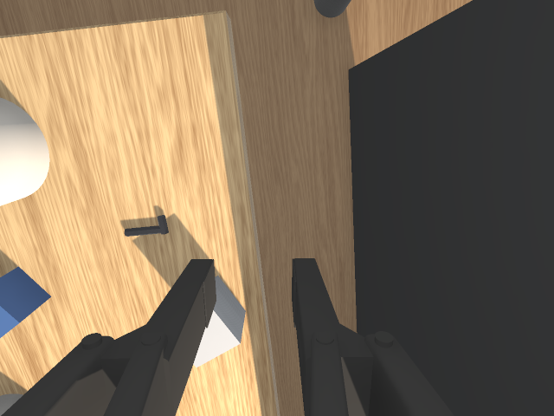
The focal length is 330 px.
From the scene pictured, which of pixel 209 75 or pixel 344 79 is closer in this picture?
pixel 209 75

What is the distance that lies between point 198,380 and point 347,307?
0.843m

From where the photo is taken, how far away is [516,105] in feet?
0.888

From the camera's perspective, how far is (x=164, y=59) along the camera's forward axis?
244 mm

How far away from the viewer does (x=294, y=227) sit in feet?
3.324

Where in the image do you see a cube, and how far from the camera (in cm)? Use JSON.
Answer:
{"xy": [222, 326], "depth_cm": 25.9}

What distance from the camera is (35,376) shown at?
33.1 cm

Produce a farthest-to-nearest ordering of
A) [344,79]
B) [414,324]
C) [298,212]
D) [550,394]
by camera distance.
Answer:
[298,212], [344,79], [414,324], [550,394]

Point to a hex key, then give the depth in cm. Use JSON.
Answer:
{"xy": [149, 230], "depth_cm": 27.7}

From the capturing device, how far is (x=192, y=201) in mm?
276

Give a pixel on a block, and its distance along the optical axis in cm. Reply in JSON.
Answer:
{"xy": [18, 298], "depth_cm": 27.7}

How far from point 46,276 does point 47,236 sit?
1.58 inches

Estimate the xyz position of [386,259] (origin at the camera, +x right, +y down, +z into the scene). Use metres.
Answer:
(0.231, 0.109, 0.687)

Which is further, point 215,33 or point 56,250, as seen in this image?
point 56,250

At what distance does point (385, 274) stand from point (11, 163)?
2.162 feet

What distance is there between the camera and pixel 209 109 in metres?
0.254

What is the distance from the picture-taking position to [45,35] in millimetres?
240

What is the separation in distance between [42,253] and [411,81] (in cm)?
50.0

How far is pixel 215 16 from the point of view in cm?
23.6

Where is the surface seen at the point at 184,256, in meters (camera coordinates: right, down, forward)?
(-0.082, 0.044, 0.291)
